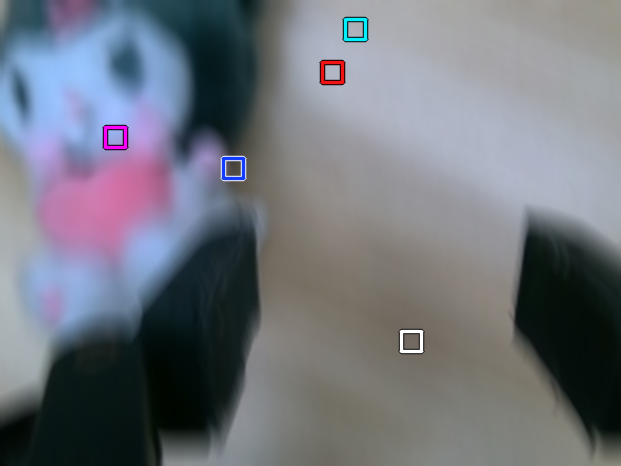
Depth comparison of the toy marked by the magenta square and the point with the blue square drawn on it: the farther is the point with the blue square drawn on it.
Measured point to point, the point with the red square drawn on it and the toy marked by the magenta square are 7.8 cm apart.
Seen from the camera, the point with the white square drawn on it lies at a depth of 15.6 cm.
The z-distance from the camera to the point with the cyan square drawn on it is 16.9 cm.
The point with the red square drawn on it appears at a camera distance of 16.8 cm.
